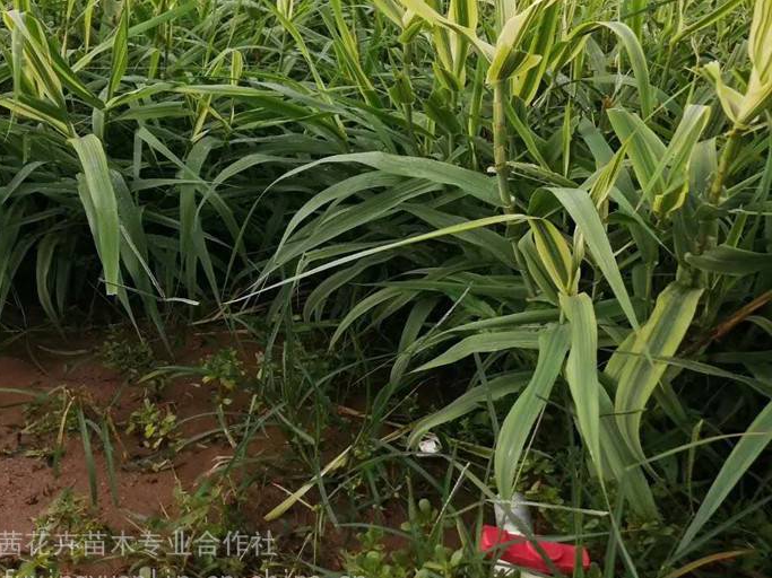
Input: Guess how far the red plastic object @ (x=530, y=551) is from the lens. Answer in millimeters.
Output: about 1146 mm
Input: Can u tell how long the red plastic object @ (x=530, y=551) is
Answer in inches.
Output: about 4.7 in
